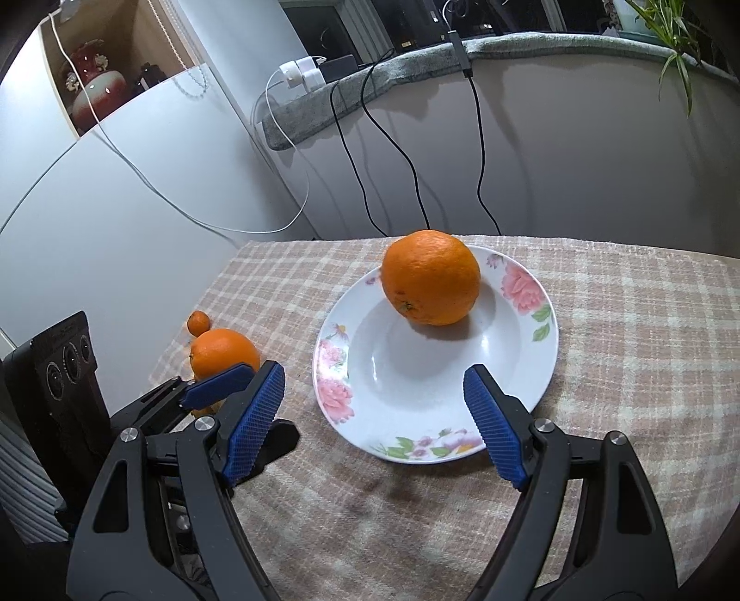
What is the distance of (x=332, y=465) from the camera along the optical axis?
0.180m

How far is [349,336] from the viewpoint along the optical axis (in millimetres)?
234

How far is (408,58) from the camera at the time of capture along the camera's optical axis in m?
0.288

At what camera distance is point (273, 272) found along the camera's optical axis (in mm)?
403

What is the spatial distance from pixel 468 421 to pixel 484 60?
39.7cm

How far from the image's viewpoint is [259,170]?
1.795 feet

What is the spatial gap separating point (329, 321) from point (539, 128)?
0.367 metres

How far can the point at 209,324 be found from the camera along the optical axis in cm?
38.2

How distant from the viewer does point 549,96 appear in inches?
9.76

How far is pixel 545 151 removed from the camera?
314 mm

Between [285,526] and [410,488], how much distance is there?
0.103 m

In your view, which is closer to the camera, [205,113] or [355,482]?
[355,482]

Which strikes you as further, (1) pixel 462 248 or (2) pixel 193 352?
(2) pixel 193 352

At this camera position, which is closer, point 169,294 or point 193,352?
point 193,352

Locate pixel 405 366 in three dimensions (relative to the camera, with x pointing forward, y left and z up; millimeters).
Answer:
(213, -25, -57)

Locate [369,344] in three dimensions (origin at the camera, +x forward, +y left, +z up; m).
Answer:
(0.233, 0.002, -0.043)

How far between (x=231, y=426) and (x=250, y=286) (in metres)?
0.368

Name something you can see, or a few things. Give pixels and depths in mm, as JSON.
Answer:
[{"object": "small mandarin", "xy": [199, 322], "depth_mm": 366}, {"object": "white flowered plate", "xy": [416, 370], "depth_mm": 207}, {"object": "large orange", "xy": [430, 278], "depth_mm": 179}]
